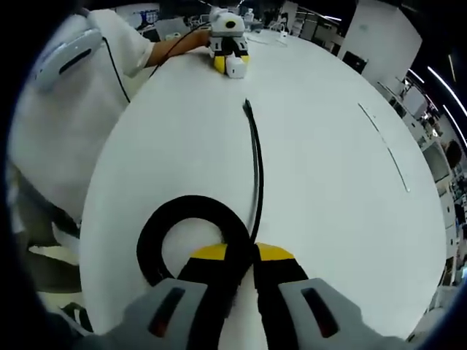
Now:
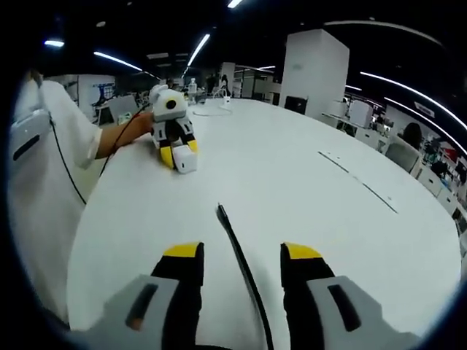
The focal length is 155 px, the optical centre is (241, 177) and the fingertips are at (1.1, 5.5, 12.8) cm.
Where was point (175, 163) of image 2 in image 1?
[226, 69]
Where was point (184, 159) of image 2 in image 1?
[235, 66]
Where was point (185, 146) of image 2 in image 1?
[238, 58]
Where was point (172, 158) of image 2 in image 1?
[224, 65]
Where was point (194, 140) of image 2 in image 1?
[247, 55]
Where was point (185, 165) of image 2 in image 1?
[235, 72]
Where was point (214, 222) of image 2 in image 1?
[240, 113]
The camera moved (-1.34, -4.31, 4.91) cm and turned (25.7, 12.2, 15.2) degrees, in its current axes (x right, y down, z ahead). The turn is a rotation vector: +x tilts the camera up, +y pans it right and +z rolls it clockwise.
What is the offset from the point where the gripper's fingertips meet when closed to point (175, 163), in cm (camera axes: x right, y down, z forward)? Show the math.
In image 1: (226, 69)
Lens distortion: too large to triangulate
Depth by eye ~ 27.7 cm
Right of the camera ~ -12.6 cm
Down from the camera ~ -2.7 cm
Offset = (right, down, depth) - fingertips = (-12.6, -2.7, 27.7) - (1.1, 5.5, 12.8) = (-13.7, -8.2, 14.9) cm
Is that point where the fingertips would close? no
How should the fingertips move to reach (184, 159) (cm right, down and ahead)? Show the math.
In image 1: (235, 66)
Lens distortion: too large to triangulate
Depth by eye ~ 25.2 cm
Right of the camera ~ -9.8 cm
Down from the camera ~ -3.2 cm
Offset = (right, down, depth) - fingertips = (-9.8, -3.2, 25.2) - (1.1, 5.5, 12.8) = (-10.9, -8.7, 12.4) cm
Is that point where the fingertips would close? no
